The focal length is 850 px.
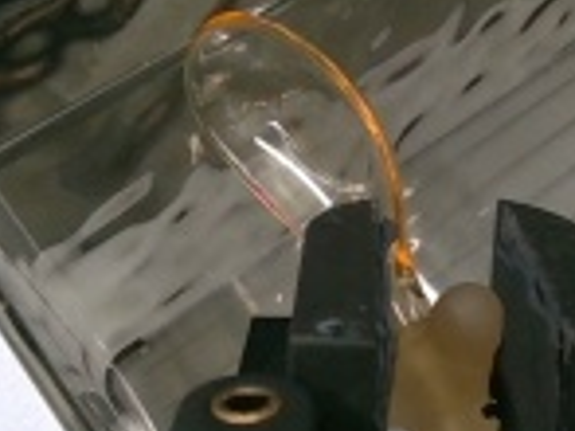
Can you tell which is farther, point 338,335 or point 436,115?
point 436,115

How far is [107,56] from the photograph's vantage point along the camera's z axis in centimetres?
16.6

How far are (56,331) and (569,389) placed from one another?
0.282 feet

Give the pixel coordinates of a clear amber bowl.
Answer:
[287, 119]

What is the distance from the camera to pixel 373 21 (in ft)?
0.536

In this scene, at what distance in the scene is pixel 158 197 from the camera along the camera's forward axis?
0.161 metres

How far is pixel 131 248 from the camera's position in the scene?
0.546 feet

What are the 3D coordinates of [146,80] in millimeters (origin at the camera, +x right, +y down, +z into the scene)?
(-22, -22, 139)

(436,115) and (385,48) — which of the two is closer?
(385,48)

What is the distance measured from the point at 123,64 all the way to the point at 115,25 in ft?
0.034

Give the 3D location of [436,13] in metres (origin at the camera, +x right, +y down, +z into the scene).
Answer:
(0.031, -0.042, 0.174)

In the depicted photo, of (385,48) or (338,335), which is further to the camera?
(385,48)

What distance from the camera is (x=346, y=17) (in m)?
0.158

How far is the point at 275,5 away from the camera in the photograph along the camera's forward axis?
0.140 m

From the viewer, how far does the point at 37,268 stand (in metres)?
0.151

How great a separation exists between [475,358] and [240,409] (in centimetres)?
3.1

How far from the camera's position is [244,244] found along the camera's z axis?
0.193 m

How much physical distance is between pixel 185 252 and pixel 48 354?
0.058 meters
